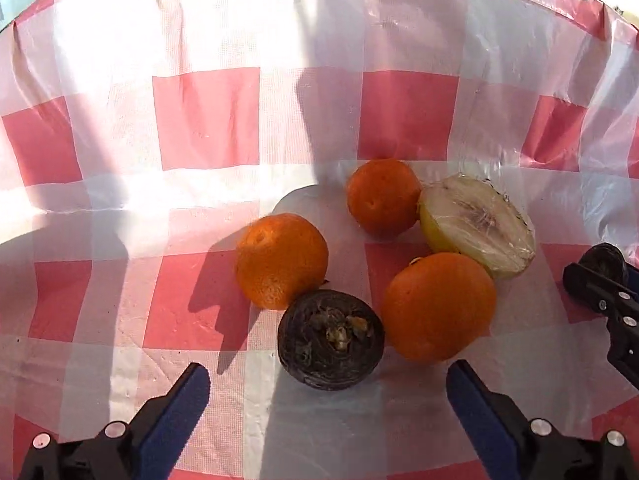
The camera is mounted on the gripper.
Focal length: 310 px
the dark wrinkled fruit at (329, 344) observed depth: 4 in
